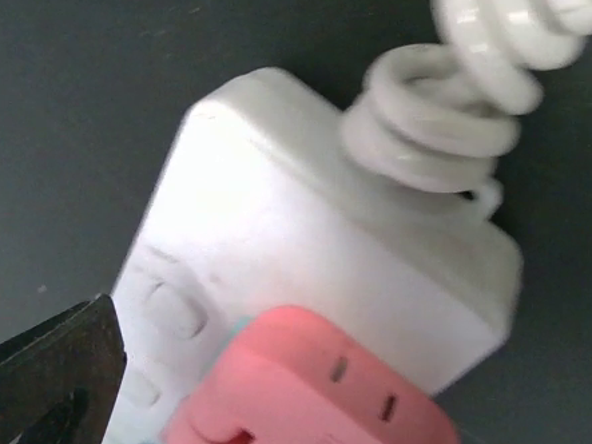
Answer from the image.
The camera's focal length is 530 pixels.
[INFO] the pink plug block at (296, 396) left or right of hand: Left.
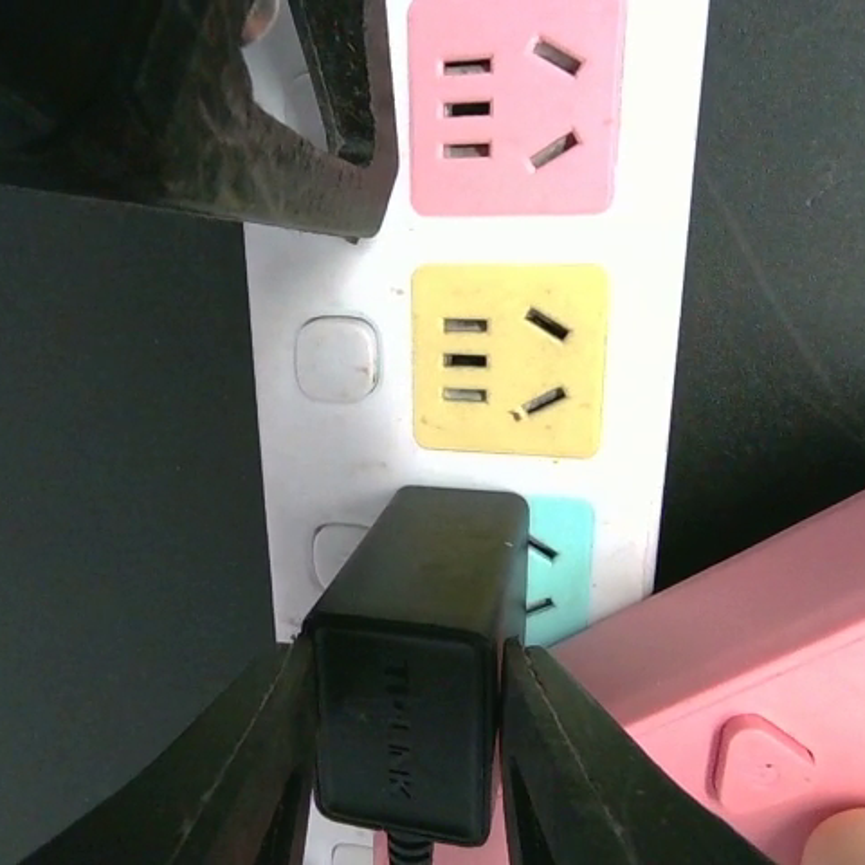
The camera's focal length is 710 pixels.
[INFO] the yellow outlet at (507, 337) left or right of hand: Right.
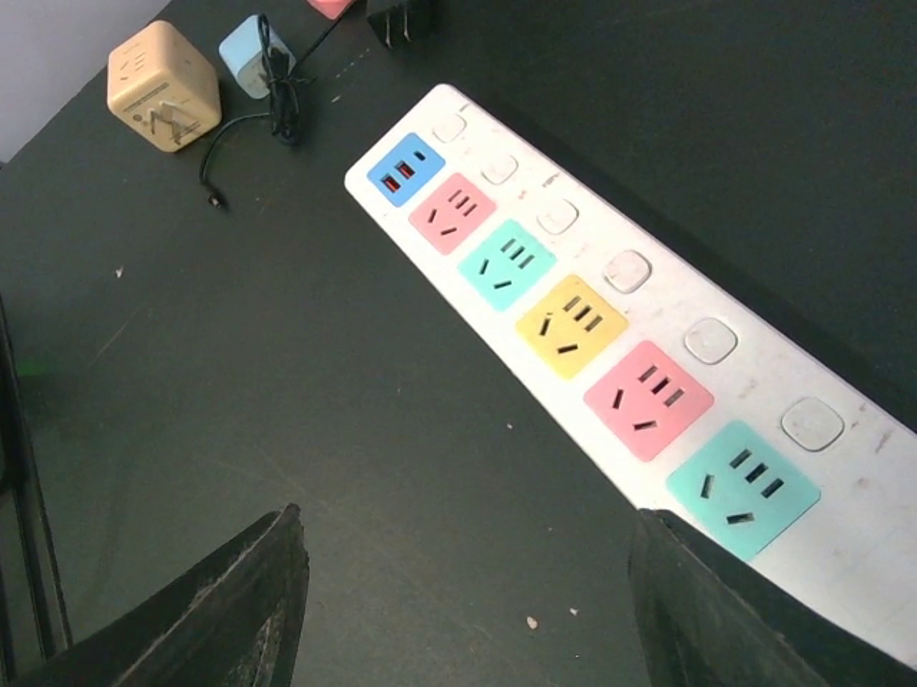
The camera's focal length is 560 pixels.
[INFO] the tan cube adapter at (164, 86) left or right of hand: Left.
